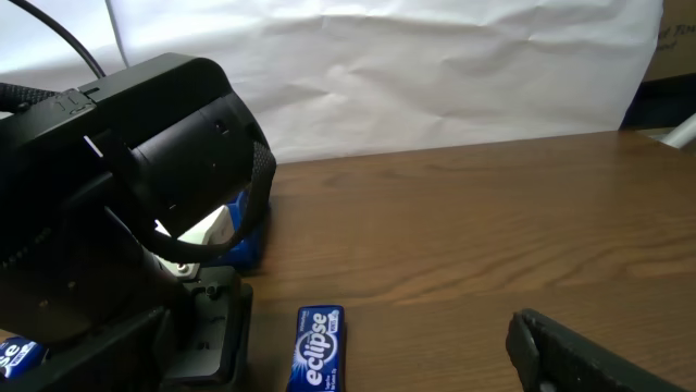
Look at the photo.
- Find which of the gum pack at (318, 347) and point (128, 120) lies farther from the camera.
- It's the gum pack at (318, 347).
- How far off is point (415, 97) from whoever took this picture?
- It's 57.9 centimetres away.
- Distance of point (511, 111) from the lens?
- Depth: 60.5 centimetres.
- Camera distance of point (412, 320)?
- 30.9 centimetres from the camera.
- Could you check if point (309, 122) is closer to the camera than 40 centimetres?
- no
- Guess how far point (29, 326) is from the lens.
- Around 13.0 centimetres.
